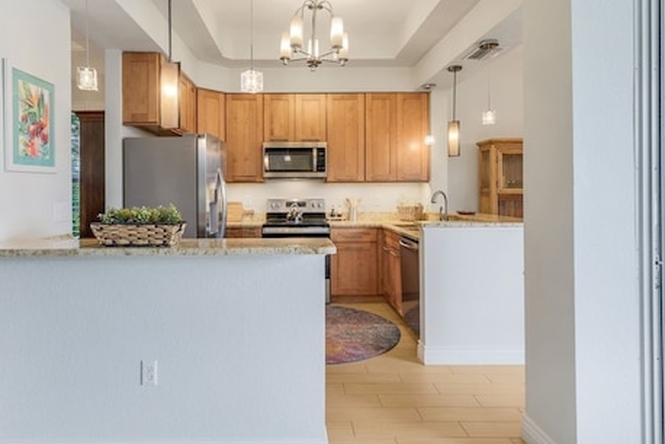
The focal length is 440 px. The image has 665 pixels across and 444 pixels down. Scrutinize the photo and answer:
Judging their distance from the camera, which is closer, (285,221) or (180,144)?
(180,144)

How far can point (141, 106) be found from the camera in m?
3.53

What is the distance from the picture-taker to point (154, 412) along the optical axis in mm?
1981

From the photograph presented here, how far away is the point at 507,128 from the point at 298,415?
5.33 metres

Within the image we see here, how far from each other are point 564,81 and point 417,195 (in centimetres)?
362

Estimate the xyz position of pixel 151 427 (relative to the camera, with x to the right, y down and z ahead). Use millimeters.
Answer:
(-838, 944, 1984)

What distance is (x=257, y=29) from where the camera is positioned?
15.1 ft

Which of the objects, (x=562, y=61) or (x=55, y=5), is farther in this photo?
(x=55, y=5)

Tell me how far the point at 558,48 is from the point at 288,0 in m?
2.78

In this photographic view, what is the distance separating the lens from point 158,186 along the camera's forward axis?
3.68m

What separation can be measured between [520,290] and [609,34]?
1930 millimetres

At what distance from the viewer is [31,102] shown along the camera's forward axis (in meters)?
2.21

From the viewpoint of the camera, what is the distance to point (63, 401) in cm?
195

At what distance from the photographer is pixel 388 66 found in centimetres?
514

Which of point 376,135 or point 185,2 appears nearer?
point 185,2

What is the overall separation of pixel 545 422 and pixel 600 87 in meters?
1.54

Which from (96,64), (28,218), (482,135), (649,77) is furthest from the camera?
(482,135)

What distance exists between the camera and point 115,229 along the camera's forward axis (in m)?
1.88

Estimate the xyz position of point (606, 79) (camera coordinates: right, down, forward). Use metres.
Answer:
(1.15, -0.61, 1.92)

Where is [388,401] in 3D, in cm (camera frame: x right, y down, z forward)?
(33, 108, 270)

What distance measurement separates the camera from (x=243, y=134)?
5069 mm

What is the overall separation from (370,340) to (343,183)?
228cm

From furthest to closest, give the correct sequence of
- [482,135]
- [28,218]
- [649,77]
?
[482,135] > [28,218] > [649,77]
